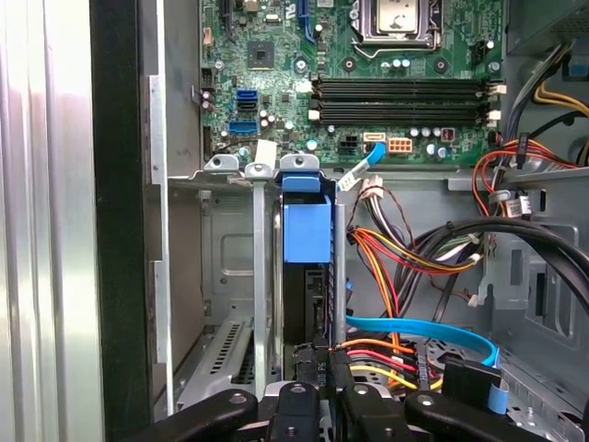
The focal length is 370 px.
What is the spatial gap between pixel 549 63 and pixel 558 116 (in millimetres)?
49

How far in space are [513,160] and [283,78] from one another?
0.193m

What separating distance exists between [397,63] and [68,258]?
325mm

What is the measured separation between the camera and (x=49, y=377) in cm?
32.6

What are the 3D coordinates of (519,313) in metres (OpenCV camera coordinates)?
(0.174, 0.068, 0.279)

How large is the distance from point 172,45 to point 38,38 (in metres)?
0.161

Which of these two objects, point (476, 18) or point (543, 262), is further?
point (476, 18)

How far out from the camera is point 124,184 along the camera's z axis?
0.476 feet

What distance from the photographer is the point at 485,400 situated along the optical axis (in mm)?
112

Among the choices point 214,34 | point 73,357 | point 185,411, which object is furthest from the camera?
point 73,357

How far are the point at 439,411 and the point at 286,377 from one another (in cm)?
8.5

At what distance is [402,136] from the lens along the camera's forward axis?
0.297m

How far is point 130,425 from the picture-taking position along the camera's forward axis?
15.1 centimetres

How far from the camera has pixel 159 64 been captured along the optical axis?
148mm

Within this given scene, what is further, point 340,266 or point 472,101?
point 472,101

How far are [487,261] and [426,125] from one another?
117 millimetres

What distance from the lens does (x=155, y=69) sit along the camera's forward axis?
0.149m

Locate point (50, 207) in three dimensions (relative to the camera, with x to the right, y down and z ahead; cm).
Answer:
(-21.4, -1.6, 31.5)

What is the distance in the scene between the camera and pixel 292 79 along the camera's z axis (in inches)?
11.65

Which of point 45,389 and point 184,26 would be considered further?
point 45,389

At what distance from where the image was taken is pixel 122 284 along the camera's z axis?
147 mm

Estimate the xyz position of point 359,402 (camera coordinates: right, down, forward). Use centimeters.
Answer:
(1.9, 5.1, 10.5)

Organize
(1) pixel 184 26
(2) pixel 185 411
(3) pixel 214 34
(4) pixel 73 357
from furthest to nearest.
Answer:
(4) pixel 73 357 > (3) pixel 214 34 > (1) pixel 184 26 > (2) pixel 185 411
